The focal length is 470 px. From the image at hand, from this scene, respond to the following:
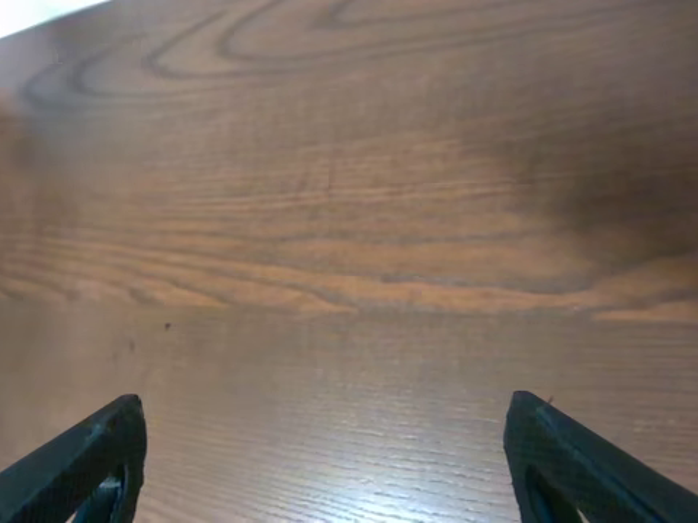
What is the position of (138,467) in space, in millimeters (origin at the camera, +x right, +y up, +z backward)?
(-42, -41, -91)

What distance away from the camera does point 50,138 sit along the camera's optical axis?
0.500m

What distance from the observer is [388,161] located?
338mm

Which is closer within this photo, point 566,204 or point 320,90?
point 566,204

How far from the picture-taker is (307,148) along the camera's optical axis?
0.368m

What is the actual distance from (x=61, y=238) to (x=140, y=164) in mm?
112

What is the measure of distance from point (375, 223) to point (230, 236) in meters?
0.122

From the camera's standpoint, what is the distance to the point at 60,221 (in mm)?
457

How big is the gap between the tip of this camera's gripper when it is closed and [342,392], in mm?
219

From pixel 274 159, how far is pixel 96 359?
0.229 meters

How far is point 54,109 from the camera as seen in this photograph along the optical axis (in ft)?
1.676

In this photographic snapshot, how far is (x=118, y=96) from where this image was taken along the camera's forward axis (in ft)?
1.552

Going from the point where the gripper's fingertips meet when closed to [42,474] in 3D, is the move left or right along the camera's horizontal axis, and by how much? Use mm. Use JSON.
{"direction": "left", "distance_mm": 35}

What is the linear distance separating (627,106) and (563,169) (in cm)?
5.1

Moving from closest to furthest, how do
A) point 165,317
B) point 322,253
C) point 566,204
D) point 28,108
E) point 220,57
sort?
point 566,204 → point 322,253 → point 165,317 → point 220,57 → point 28,108

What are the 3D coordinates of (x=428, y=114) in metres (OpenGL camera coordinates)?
(0.056, 0.105, -0.337)

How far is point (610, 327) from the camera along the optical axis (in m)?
0.263

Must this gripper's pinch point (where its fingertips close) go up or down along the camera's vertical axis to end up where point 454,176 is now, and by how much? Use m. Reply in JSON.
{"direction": "up", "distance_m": 0.091}

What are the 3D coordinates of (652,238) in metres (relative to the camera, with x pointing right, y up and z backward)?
(0.166, 0.012, -0.267)

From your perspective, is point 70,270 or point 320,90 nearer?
point 320,90

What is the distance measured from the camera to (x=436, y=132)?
0.331m

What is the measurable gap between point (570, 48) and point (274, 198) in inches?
8.96

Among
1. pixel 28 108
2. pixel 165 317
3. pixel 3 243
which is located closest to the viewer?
pixel 165 317

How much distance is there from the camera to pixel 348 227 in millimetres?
337

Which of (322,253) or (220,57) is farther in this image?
(220,57)

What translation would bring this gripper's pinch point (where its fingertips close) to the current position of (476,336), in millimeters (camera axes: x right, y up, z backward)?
(81, -10, -192)

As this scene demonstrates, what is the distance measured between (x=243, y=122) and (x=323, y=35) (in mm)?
99
